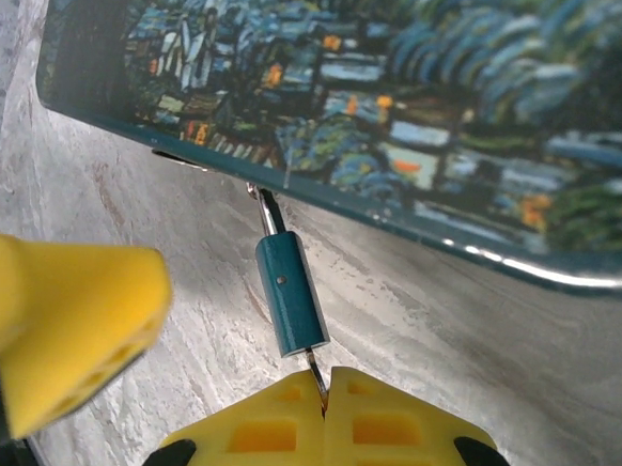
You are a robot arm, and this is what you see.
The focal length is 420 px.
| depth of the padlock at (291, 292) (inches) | 3.4 |
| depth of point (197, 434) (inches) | 2.6 |
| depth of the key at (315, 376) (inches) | 3.4 |
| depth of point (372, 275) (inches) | 5.2 |
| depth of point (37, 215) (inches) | 14.8 |
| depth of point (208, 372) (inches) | 7.3 |
